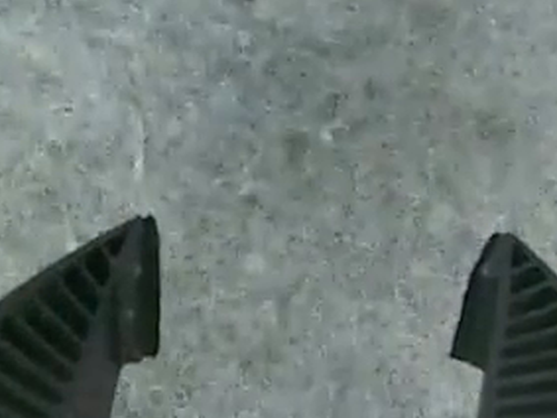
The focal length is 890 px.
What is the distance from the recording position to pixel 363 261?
0.687 feet

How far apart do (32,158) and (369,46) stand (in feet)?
0.26

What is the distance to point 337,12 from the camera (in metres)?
0.20

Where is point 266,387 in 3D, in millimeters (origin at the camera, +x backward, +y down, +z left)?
(-208, 40, 3)

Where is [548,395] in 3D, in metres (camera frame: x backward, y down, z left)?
(-0.101, 0.020, -0.029)

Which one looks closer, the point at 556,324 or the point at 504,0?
the point at 556,324

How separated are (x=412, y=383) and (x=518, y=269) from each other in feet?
0.32

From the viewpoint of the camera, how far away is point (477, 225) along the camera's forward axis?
215mm

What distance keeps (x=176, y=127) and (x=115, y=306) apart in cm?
8.3

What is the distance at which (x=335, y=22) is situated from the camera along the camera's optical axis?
20.0 centimetres

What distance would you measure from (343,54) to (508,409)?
0.382 feet

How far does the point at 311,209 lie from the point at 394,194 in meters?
0.02

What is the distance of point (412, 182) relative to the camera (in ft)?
0.69

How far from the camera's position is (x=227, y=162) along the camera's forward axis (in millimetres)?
199

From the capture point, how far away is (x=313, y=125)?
20.2cm

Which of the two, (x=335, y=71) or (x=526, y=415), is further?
(x=335, y=71)

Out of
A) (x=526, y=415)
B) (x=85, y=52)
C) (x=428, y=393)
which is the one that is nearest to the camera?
(x=526, y=415)

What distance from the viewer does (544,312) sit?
115 millimetres

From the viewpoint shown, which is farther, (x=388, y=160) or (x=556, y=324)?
(x=388, y=160)

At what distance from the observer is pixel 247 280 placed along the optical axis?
0.667 feet

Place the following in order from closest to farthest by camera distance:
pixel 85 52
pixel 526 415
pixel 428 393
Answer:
pixel 526 415 < pixel 85 52 < pixel 428 393

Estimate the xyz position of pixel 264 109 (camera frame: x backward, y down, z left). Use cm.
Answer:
(-19.9, -2.2, 0.3)
